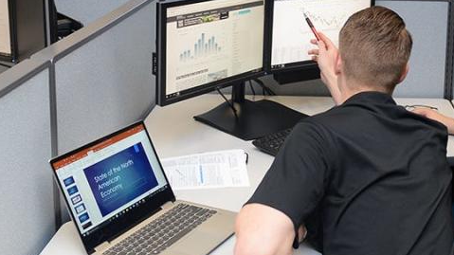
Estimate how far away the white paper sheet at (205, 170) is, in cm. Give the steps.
Endpoints: (165, 173), (247, 167)
Actual size ≈ 21.0 cm
Apparent size = √((247 - 165)² + (173 - 167)²) = 82 px
Focal length ≈ 790 px
Distance = focal length × actual size / apparent size = 790 × 21.0 / 82 = 202.3 cm
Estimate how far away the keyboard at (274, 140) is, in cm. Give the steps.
Endpoints: (251, 142), (291, 129)
Actual size ≈ 11.8 cm
Apparent size = √((291 - 251)² + (142 - 129)²) = 42 px
Distance = focal length × actual size / apparent size = 790 × 11.8 / 42 = 222.0 cm
